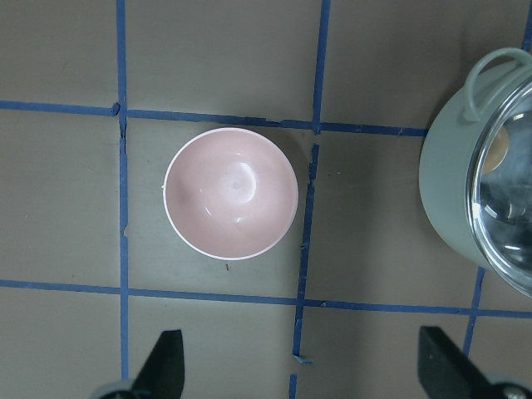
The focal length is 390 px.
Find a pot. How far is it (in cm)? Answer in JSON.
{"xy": [475, 162], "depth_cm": 35.3}
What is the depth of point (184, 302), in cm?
52.6
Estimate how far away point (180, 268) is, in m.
0.52
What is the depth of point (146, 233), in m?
0.51
